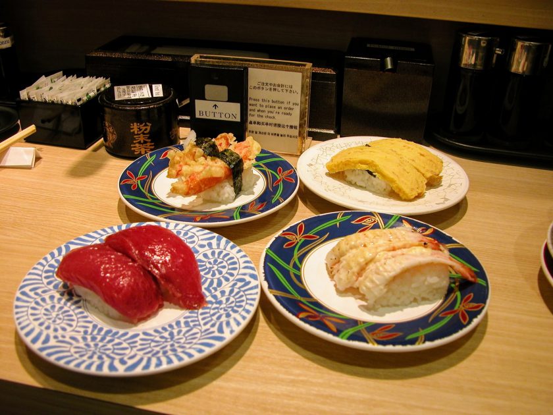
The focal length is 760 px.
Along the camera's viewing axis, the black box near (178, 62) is 77 centimeters out.
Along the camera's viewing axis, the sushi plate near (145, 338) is 50 centimeters out.
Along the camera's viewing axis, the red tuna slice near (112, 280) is 51 centimeters out.
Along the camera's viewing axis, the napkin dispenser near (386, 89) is 74 centimeters out.
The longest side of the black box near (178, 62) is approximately 26 centimeters.
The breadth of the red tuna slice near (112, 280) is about 4 centimeters.
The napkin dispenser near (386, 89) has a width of 9 centimeters.
